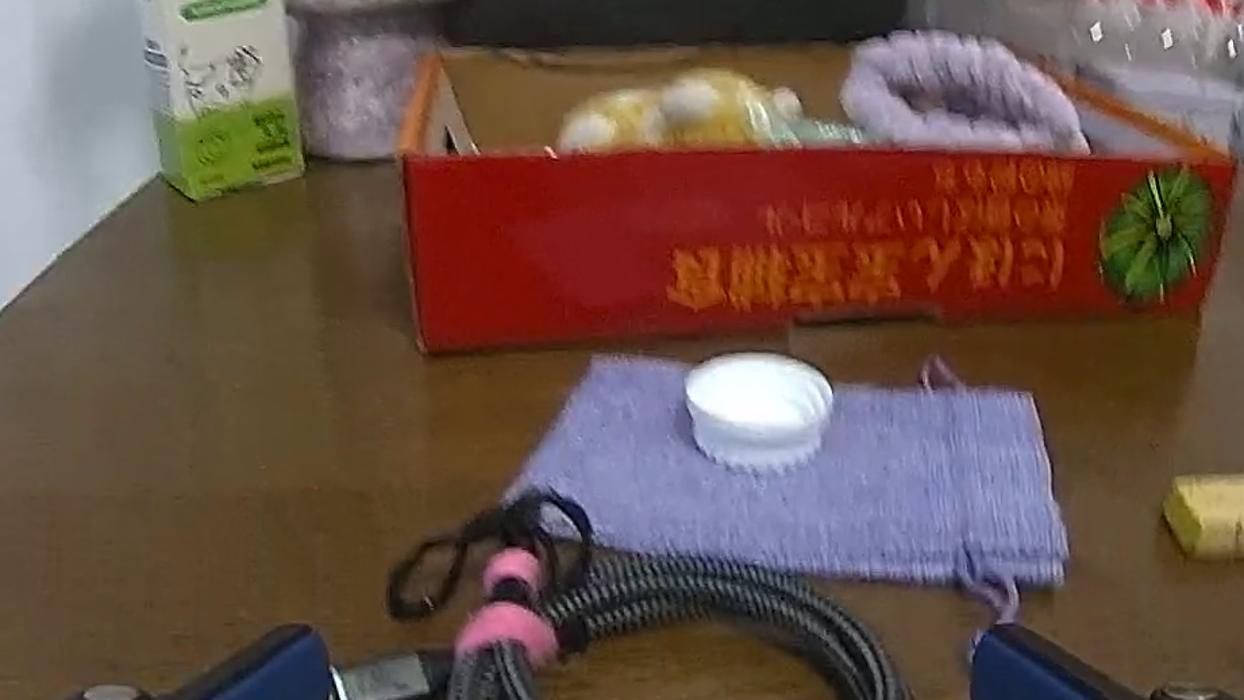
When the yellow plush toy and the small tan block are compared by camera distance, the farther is the yellow plush toy.
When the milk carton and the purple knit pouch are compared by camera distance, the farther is the milk carton.
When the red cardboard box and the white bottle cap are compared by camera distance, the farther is the red cardboard box.
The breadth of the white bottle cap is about 0.040 m.
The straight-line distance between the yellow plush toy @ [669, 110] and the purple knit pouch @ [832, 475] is 0.200 m.
